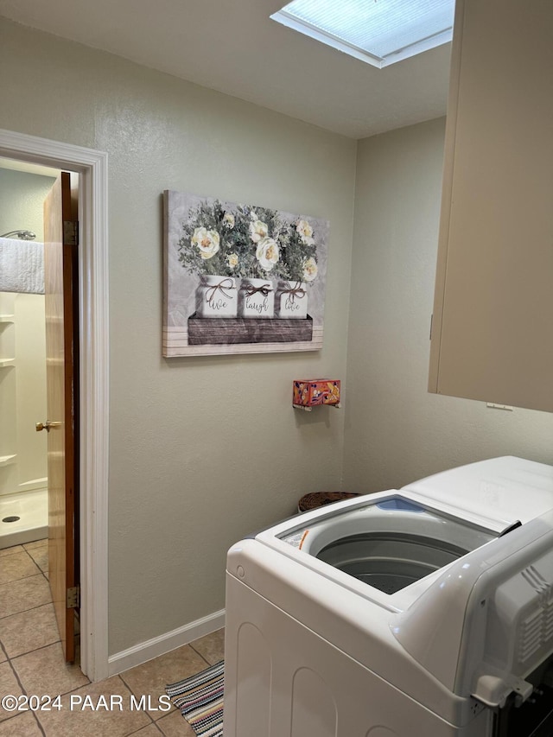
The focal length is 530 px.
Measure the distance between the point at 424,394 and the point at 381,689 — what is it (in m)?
1.70

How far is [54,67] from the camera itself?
1.79 meters

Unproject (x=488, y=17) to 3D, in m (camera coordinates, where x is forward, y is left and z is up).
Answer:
(0.79, -0.32, 0.52)

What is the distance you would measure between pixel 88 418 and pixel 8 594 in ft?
4.57

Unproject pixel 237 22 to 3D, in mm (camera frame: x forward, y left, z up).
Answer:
(1622, 120, 1060)

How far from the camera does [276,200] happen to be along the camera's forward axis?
245cm

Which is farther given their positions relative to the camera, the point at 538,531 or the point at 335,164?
the point at 335,164

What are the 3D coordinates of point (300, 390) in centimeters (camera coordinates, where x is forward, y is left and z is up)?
(262, -12, -11)

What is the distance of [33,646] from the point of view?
234 centimetres

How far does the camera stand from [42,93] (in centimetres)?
178

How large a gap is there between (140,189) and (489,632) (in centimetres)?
183

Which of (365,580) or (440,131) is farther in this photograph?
(440,131)

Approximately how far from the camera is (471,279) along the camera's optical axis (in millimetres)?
816

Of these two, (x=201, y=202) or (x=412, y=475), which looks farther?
(x=412, y=475)

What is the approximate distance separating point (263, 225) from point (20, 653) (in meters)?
2.14

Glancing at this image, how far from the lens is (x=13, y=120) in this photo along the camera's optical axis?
1.73 m

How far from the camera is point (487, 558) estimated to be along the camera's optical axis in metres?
0.95

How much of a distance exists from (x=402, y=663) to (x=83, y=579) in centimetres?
158

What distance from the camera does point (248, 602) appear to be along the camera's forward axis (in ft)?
4.17

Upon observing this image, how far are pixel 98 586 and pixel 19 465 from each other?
2.08 meters

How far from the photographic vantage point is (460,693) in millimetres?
867

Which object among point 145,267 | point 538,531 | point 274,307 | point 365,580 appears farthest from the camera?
point 274,307

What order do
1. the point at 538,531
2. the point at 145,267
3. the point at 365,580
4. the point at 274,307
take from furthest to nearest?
the point at 274,307, the point at 145,267, the point at 365,580, the point at 538,531
